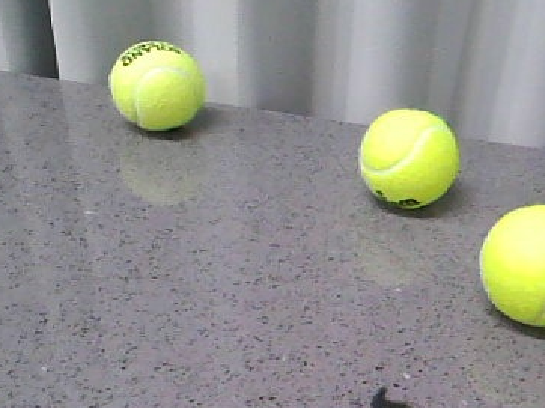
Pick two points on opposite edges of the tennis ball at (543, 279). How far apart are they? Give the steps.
True size ~ 6.5 cm
Edges: (543, 205), (543, 325)
Size in the image = 325 - 205 = 120 px
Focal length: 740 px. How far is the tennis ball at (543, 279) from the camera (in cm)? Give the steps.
Distance = focal length * true size / size in the image = 740 * 6.5 / 120 = 40.1 cm
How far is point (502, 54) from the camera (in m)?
0.61
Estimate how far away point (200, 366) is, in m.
0.36
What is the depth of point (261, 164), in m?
0.55
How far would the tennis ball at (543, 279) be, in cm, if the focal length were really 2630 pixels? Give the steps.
Distance = focal length * true size / size in the image = 2630 * 6.5 / 120 = 142.5 cm
